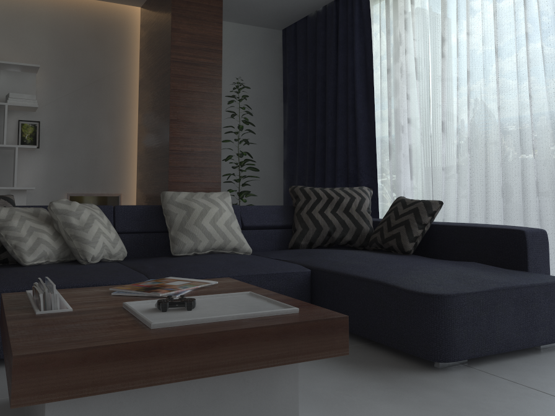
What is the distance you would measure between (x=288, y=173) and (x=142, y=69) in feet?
6.19

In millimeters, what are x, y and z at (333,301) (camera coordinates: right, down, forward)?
(270, 449, 2706)

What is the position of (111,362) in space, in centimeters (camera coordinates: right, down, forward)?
(-35, 32, 119)

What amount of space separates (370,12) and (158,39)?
6.20 feet

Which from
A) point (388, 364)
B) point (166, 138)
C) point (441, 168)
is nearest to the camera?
point (388, 364)

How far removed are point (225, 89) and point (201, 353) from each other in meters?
4.73

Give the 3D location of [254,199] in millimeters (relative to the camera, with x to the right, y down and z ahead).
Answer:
(-243, -93, 5908)

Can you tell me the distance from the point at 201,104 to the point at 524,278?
2.93 metres

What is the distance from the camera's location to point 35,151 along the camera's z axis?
4.98 meters

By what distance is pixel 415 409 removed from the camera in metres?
1.77

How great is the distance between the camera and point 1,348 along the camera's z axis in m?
2.15

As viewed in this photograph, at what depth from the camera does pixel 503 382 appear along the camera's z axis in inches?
79.4

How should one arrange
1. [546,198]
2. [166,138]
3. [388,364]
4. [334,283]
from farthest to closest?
[166,138] → [546,198] → [334,283] → [388,364]

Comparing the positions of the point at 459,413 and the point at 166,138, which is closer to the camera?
the point at 459,413

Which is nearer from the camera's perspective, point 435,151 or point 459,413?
point 459,413

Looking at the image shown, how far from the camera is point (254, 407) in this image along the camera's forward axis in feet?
4.79

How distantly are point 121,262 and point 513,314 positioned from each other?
1982 mm

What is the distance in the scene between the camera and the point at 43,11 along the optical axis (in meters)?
4.96

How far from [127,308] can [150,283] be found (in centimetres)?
39

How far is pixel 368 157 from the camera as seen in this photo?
15.6ft

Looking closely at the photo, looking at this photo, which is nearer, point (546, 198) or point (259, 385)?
point (259, 385)

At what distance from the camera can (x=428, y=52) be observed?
4150mm

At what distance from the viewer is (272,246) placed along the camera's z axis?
370cm
